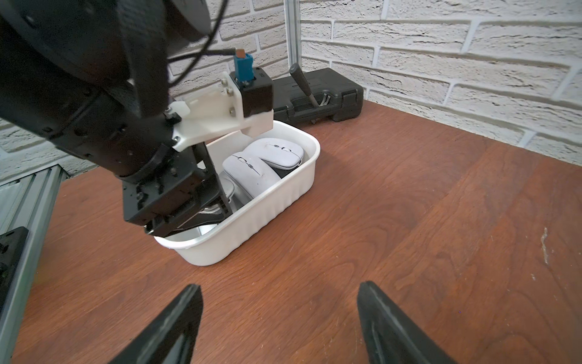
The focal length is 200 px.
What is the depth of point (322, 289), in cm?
21.6
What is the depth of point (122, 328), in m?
0.21
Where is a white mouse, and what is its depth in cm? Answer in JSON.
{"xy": [247, 170], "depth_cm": 30.2}
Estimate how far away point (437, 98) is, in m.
0.43
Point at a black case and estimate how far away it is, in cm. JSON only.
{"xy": [294, 109], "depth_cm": 44.7}
